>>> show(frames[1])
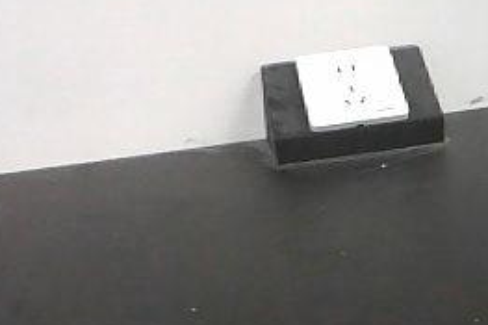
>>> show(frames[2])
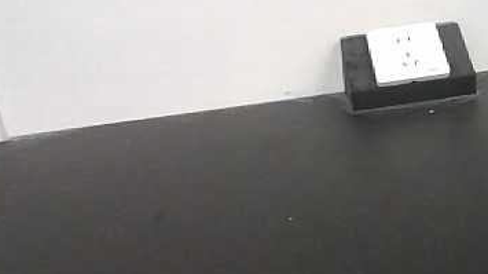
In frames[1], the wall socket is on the right.
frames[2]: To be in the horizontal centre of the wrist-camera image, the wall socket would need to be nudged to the left.
